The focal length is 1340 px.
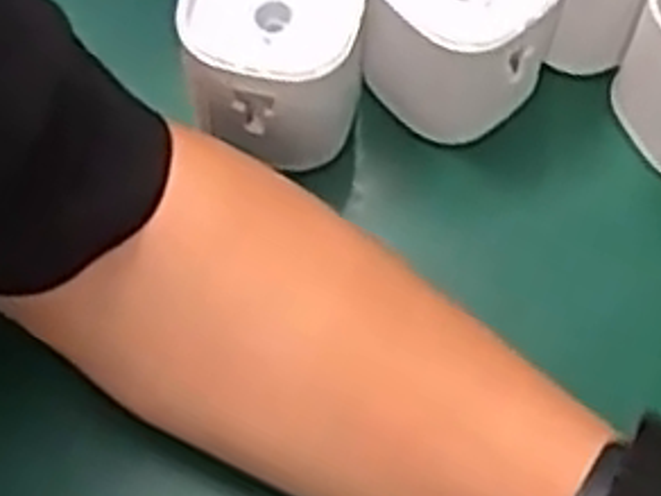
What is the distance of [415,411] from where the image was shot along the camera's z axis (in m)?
0.36

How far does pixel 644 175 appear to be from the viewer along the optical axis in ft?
1.49

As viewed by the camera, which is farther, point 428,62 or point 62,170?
point 428,62

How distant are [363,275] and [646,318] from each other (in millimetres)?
110

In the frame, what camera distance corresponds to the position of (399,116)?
457mm

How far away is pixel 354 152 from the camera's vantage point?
0.46 meters

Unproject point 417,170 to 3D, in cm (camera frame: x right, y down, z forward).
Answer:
(3.0, -2.6, 45.6)

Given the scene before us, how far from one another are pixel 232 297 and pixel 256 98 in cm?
8.1

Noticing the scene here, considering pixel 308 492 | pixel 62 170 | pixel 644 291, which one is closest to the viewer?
pixel 62 170

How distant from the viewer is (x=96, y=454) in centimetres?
42.8

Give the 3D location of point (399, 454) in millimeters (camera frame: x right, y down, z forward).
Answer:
(18, 54, 359)

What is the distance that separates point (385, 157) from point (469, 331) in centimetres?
9.7

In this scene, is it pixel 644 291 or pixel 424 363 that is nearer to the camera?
pixel 424 363

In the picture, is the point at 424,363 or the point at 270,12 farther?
the point at 270,12

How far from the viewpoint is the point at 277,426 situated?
368mm

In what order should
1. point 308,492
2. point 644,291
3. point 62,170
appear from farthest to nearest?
point 644,291, point 308,492, point 62,170

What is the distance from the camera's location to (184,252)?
14.22 inches

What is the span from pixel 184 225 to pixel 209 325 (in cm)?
2.7

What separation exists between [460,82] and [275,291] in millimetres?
97

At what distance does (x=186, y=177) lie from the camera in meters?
0.37

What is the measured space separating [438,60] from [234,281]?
100 millimetres

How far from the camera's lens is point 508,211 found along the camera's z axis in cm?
44.7

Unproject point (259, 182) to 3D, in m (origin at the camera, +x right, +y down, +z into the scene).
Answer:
(-0.020, -0.019, 0.382)
